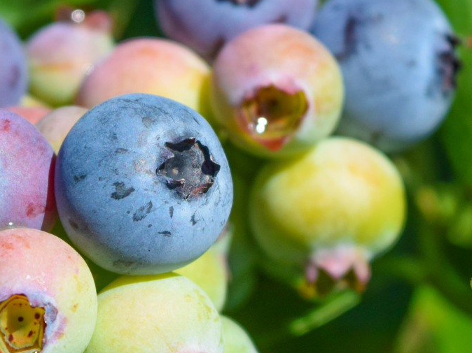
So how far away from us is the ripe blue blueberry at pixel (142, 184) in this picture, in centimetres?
9.1 cm
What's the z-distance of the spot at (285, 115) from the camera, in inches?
4.2 in
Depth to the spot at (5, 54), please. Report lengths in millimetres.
116 mm
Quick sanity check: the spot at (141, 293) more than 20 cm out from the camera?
no
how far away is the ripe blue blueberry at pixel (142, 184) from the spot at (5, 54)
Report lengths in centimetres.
3.2 cm
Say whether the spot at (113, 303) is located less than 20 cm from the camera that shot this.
yes
